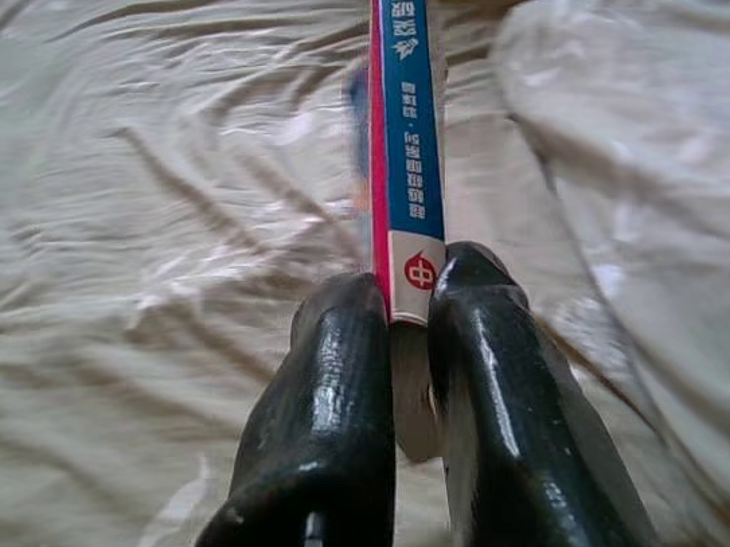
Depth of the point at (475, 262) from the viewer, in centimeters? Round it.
It's roughly 9 centimeters from the lens.
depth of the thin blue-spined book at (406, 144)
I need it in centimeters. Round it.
I'd estimate 11 centimeters.
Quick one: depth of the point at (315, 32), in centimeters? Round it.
Estimated at 72 centimeters.
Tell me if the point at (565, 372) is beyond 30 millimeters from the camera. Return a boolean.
True
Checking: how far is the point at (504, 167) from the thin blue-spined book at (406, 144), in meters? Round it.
Just about 0.44 meters.
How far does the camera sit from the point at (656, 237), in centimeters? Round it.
It's roughly 36 centimeters from the lens.
